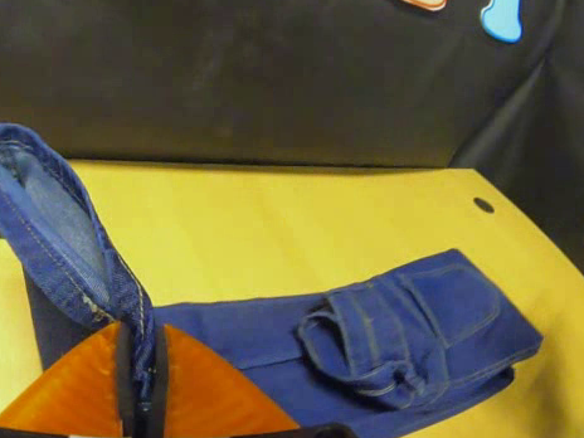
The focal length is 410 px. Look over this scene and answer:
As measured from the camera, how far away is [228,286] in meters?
0.396

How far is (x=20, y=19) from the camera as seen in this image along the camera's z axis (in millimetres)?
289

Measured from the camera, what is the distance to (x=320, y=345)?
0.347 meters

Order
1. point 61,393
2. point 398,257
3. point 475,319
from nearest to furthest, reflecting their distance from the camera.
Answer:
1. point 61,393
2. point 475,319
3. point 398,257

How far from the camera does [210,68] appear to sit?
0.443 m

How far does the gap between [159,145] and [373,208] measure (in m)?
0.343

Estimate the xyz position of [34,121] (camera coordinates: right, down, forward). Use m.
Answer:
(-0.300, -0.129, 0.391)

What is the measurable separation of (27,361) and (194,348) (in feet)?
0.686

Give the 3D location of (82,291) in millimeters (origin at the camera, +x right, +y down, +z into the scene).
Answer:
(-79, 35, 140)

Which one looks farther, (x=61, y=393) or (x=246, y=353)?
(x=246, y=353)

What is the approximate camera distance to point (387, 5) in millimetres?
486

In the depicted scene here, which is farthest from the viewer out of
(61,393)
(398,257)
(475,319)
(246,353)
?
(398,257)

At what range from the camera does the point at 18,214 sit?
0.137m

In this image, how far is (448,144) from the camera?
80.4cm

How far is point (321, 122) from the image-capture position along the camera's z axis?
0.585 meters

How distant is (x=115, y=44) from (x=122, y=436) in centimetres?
42.6

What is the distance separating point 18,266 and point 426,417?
1.337ft

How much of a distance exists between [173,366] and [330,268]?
37.4cm

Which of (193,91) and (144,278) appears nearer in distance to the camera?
(144,278)

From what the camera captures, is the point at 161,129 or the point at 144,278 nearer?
the point at 144,278

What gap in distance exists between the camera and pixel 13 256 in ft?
1.041

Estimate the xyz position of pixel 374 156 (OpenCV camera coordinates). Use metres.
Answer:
(0.152, -0.119, 0.708)

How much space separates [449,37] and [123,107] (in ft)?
1.779
